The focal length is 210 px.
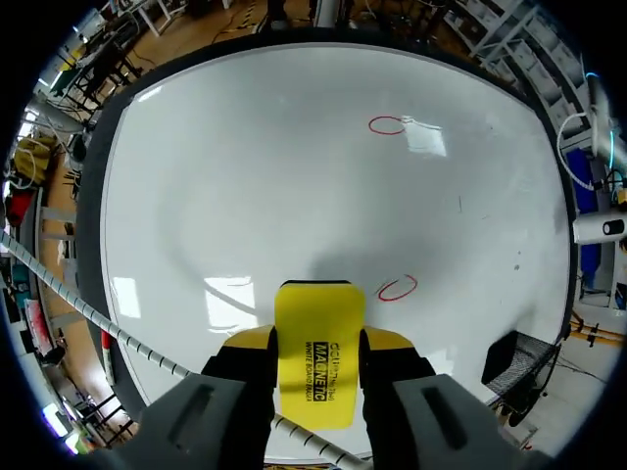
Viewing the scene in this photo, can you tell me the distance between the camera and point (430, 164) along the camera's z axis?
18.1 centimetres

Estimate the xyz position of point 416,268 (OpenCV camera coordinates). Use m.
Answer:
(0.092, 0.027, 0.176)

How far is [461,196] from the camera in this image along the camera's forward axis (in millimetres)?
182

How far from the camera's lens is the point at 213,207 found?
0.561 ft

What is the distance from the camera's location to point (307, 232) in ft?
0.57

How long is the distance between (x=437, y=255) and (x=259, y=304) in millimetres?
173

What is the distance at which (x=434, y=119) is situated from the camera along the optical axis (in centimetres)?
18.4

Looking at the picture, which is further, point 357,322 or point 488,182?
point 488,182

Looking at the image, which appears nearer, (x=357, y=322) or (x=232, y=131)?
(x=357, y=322)

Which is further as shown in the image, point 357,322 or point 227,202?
point 227,202

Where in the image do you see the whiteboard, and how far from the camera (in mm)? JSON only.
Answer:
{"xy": [245, 176], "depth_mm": 173}

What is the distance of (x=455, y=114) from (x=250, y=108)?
250 millimetres

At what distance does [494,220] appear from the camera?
0.18 meters

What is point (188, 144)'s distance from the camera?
17.2cm

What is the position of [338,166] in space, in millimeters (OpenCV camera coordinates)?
(18, -66, 177)

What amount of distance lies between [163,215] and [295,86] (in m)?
0.20

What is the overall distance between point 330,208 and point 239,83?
18.7 centimetres

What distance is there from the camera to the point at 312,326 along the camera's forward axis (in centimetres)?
9.5
